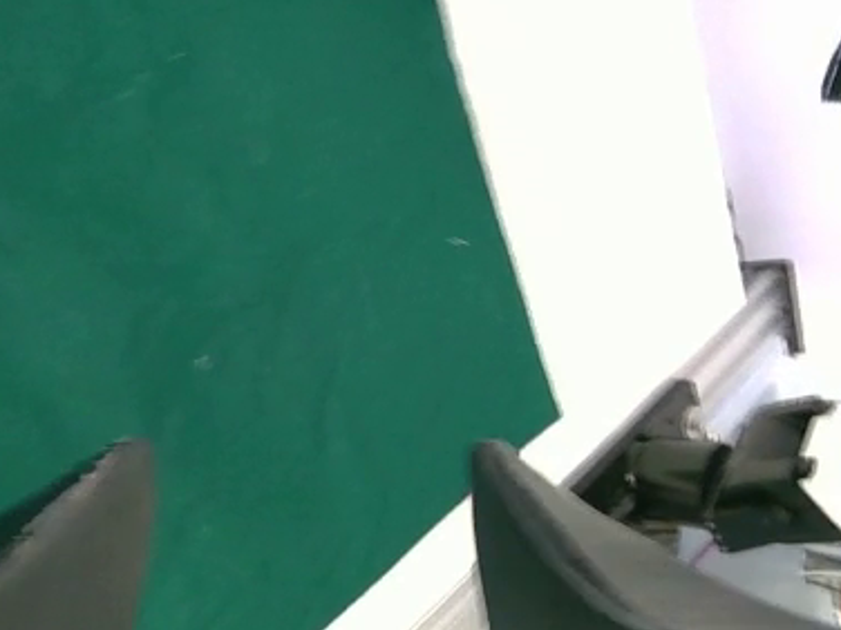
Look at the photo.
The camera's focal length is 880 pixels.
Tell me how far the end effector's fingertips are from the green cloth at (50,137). Around 245 millimetres.
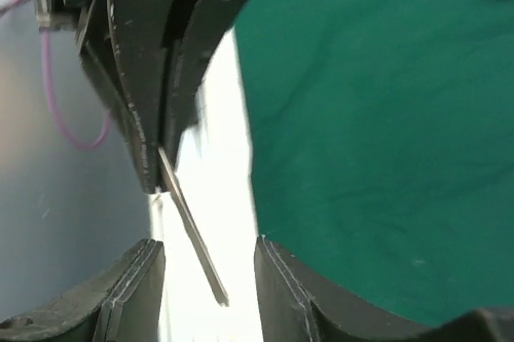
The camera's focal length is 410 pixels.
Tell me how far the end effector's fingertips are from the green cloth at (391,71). Around 360 millimetres.
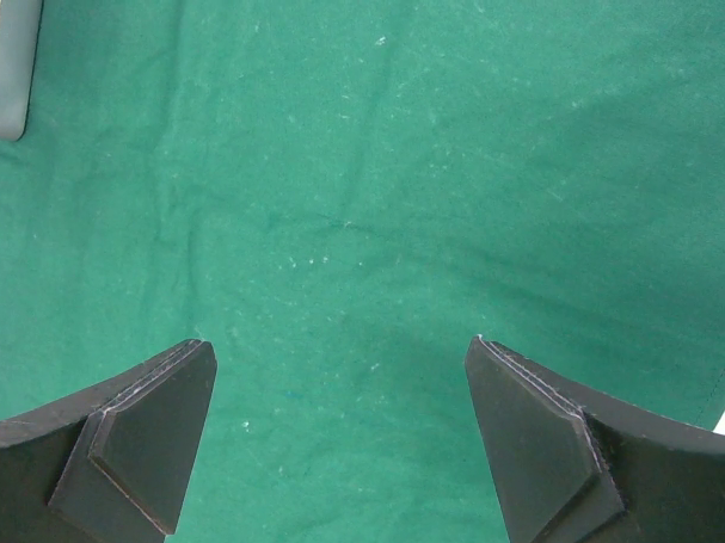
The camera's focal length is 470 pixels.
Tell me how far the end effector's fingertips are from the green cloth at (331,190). Around 140 millimetres.
